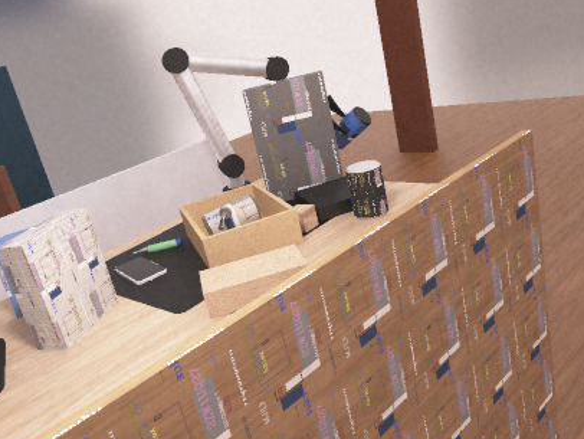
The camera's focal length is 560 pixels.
<question>What's the depth of the phone at (140, 271) in this frame? (in centimeters) Roughly is fine.</question>
<answer>roughly 119 cm</answer>
<question>The point at (22, 290) or the can at (367, 189), which one's closer?</question>
<answer>the point at (22, 290)</answer>
<question>which of the point at (225, 266) and the point at (147, 248) does the camera see from farther away</question>
<answer>the point at (147, 248)</answer>
